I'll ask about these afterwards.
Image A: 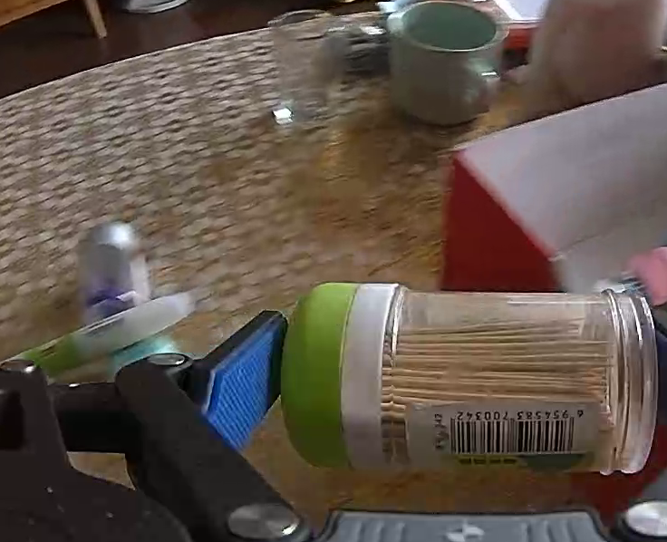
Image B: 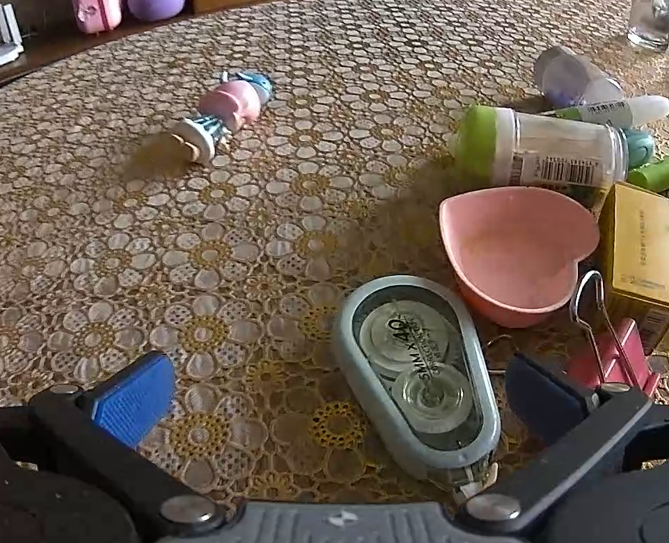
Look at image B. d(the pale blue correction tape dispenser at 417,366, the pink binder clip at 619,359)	2.7 inches
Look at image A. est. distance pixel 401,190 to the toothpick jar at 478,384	13.5 inches
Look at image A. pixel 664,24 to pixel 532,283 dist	12.2 inches
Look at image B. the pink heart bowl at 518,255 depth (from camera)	8.2 inches
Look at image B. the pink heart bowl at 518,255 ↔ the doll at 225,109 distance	6.8 inches
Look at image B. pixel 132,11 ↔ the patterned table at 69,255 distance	54.5 inches
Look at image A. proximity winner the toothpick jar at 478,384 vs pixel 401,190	The toothpick jar at 478,384
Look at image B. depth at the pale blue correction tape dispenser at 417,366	6.6 inches
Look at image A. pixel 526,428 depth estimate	4.8 inches
